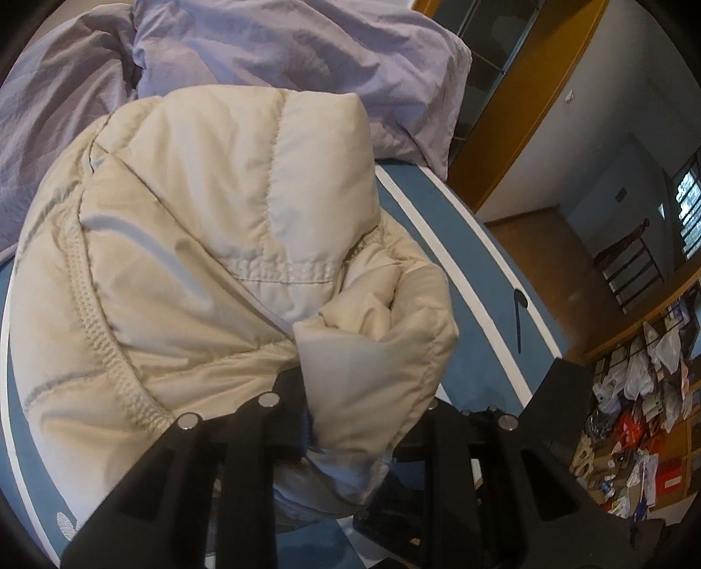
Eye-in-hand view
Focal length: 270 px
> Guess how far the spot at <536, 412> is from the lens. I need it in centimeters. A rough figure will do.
8cm
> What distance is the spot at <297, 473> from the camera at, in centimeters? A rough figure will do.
8cm
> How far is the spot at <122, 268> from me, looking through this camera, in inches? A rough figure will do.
4in
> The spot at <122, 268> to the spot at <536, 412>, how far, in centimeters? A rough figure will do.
20cm
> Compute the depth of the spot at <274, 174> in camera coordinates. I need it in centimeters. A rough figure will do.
12cm
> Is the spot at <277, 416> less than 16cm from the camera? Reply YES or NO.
YES
